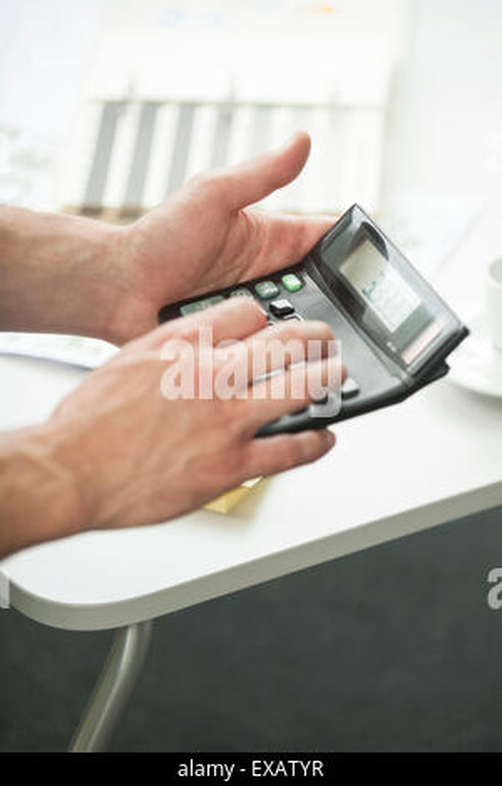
Input: Please report the distance between the lens and the metal table leg at pixel (x=112, y=687). A rough figure will do.
Output: 108 centimetres
Input: What's the spatial distance between pixel (x=77, y=367) and the metal table leg at pixel (x=112, y=687)? A rough figure will do.
Output: 23 centimetres
Input: Can you tell how far pixel (x=250, y=416) is from the camera? A rough figure will do.
Output: 94 centimetres
Input: What's the distance from my viewpoint to pixel (x=77, y=367)? A rough figure will do.
Output: 115 centimetres
